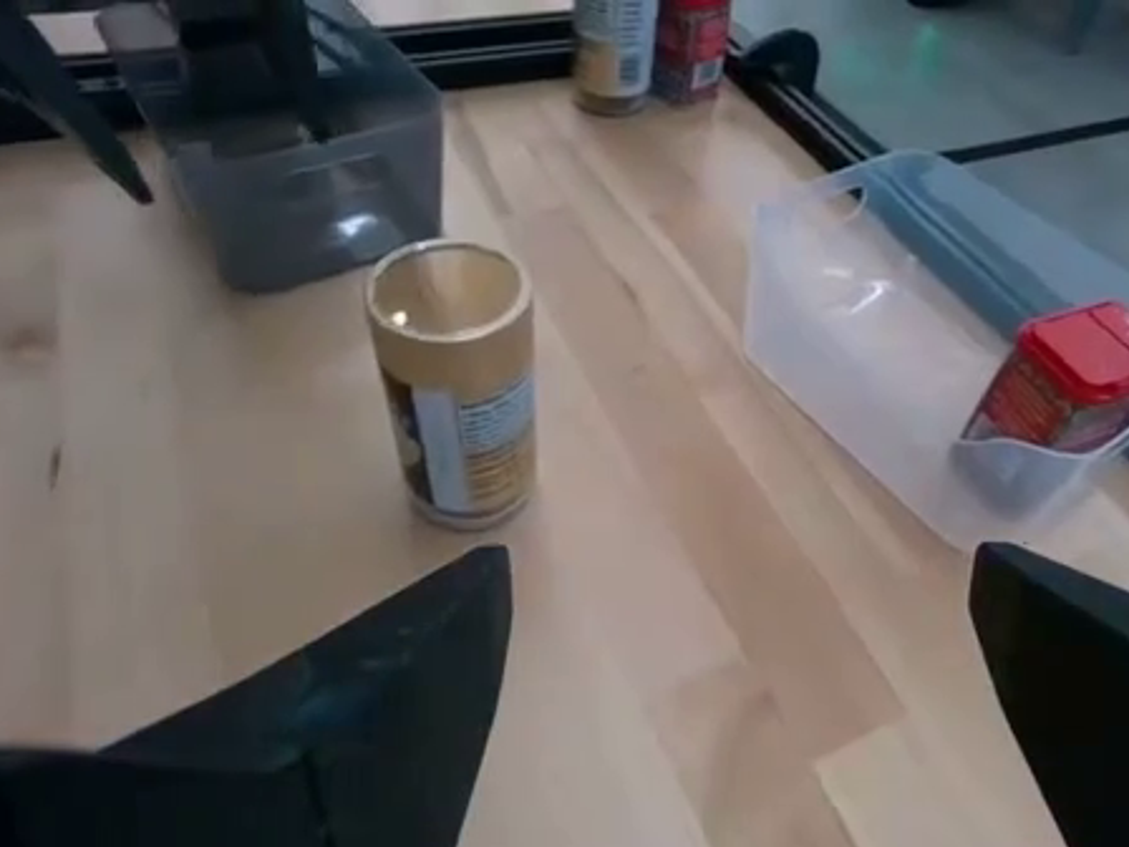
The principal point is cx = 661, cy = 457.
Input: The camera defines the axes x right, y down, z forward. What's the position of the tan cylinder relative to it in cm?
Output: -7.7, -6.1, 29.9
